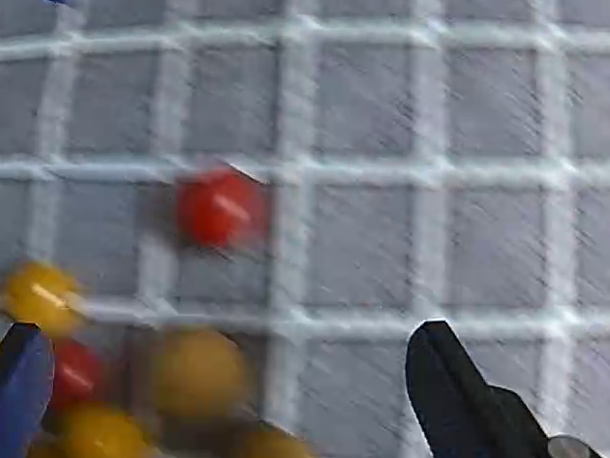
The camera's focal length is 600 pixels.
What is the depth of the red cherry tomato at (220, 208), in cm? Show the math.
True size ≈ 2.0 cm
Endpoints: (208, 171), (233, 245)
Size in the image = √((233 − 208)² + (245 − 171)²) = 78 px
Distance = focal length × true size ÷ size in the image = 600 × 2.0 ÷ 78 = 15.4 cm
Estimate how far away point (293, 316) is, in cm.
16.2
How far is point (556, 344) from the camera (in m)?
0.146
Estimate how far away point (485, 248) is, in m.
0.155
